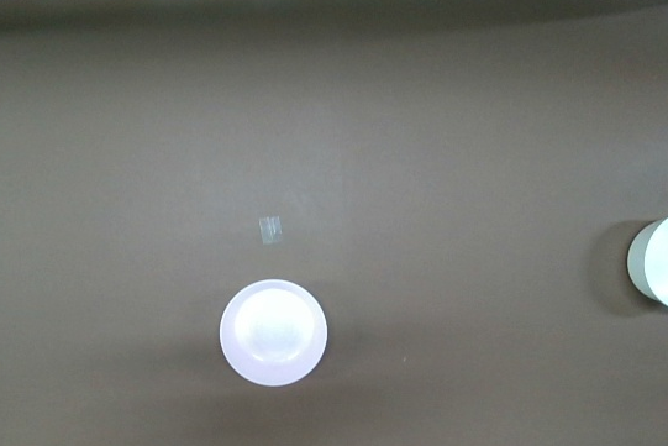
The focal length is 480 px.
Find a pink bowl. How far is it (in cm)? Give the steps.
Pixel: (273, 332)
Edges: (219, 332), (327, 332)
Size in pixels = 327 - 219 = 108 px
Actual size: about 12.8 cm
Depth = focal length * actual size / size in pixels = 480 * 12.8 / 108 = 56.9 cm
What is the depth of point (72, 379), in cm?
58.0
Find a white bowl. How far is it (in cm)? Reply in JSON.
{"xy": [659, 262], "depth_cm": 54.1}
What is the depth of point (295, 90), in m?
0.55
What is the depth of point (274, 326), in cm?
57.7
